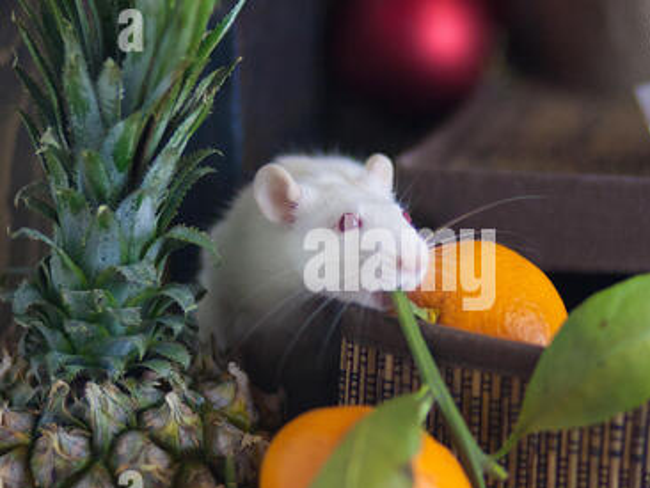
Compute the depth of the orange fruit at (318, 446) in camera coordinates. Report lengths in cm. around 35.1 cm
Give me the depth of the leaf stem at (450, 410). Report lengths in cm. around 36.1 cm
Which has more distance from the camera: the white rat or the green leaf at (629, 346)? the white rat
